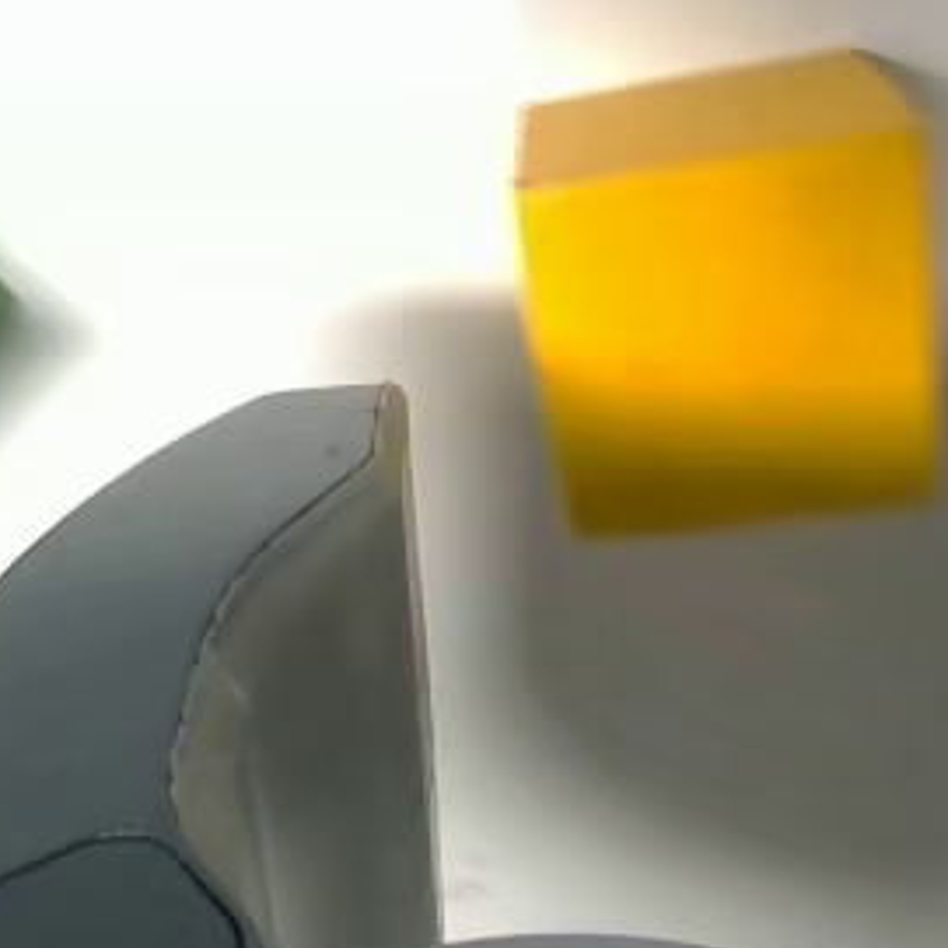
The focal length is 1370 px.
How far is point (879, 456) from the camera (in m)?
0.141
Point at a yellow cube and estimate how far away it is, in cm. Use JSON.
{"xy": [725, 229], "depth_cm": 13.2}
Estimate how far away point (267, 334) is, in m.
0.186
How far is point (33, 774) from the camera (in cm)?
7.9
